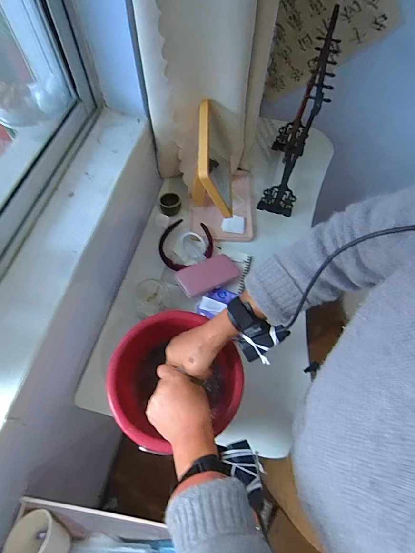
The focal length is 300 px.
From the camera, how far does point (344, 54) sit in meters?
0.853

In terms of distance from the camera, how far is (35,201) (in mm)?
589

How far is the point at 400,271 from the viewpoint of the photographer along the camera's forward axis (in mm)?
257

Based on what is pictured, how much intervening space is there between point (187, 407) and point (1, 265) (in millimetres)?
412

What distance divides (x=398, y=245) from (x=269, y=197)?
565 millimetres

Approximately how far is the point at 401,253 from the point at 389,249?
13 millimetres

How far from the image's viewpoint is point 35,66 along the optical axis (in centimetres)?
68.2

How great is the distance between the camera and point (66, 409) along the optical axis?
72.7 centimetres

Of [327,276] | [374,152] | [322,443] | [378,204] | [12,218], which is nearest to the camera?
[322,443]

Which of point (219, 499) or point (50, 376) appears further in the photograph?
point (50, 376)

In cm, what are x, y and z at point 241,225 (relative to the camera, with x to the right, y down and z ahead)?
(9.3, -14.1, 83.0)

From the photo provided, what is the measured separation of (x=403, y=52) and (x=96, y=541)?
4.772 ft

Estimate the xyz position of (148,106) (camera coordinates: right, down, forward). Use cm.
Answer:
(-13.5, -39.0, 68.3)

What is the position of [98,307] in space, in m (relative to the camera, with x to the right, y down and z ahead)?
(-0.298, 0.084, 0.814)

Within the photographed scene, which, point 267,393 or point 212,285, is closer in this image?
point 267,393

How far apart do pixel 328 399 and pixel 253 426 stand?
326 mm

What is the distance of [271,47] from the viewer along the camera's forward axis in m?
0.888

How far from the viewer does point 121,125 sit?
0.724 m

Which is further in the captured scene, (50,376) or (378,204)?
(50,376)

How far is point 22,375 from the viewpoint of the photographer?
475mm

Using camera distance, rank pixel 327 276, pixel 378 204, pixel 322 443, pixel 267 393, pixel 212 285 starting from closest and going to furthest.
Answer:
pixel 322 443 < pixel 378 204 < pixel 327 276 < pixel 267 393 < pixel 212 285

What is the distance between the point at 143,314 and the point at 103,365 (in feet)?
0.456

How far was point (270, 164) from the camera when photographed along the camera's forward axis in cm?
95.8
